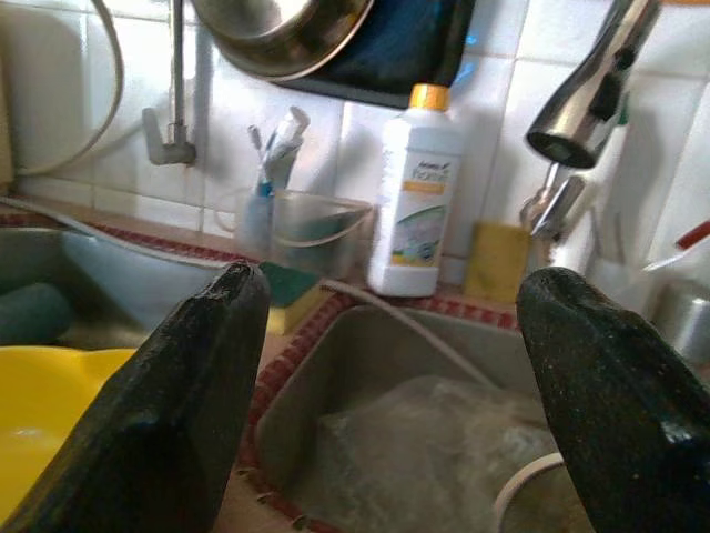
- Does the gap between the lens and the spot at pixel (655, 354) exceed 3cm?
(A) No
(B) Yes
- B
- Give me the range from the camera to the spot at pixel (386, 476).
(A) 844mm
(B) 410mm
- B
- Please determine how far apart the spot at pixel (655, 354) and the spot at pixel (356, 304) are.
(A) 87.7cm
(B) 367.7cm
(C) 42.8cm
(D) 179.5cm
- C
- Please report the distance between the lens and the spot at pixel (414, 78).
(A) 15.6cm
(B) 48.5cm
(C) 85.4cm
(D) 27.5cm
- B
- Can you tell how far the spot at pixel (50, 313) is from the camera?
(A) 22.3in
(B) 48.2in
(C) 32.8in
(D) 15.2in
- A
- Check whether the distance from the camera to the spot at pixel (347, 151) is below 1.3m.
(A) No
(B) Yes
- B
